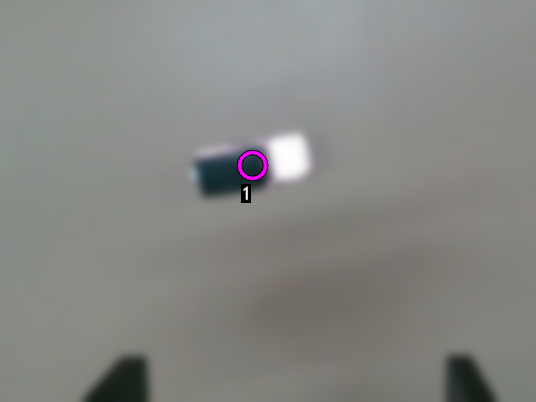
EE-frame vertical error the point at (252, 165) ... 3.6 cm up.
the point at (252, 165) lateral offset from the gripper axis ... 7.6 cm left.
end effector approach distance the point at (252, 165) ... 39.7 cm.
